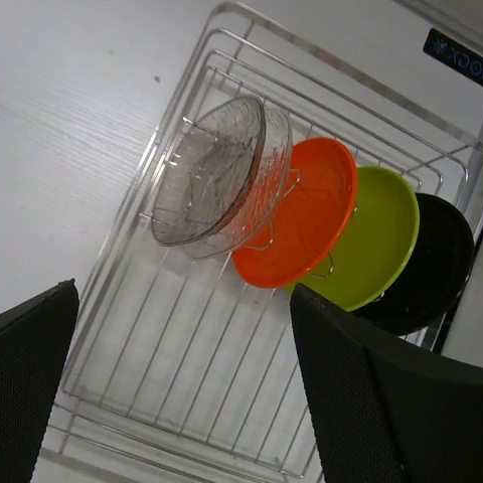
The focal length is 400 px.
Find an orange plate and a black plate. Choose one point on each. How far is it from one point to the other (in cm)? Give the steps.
Orange plate: at (310, 220), depth ≈ 33.6 cm
Black plate: at (435, 276), depth ≈ 34.1 cm
Difference across the image ≈ 12.1 cm
Depth difference = 34.1 - 33.6 = 0.5 cm
Total distance = √(difference across the image² + depth difference²) = √(12.1² + 0.5²) = 12.1 cm
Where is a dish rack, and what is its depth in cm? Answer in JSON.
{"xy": [182, 381], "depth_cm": 43.1}
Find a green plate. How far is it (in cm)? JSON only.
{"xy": [370, 256], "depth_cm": 34.4}
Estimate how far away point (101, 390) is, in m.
0.42
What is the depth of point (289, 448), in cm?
44.8
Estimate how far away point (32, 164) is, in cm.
40.2
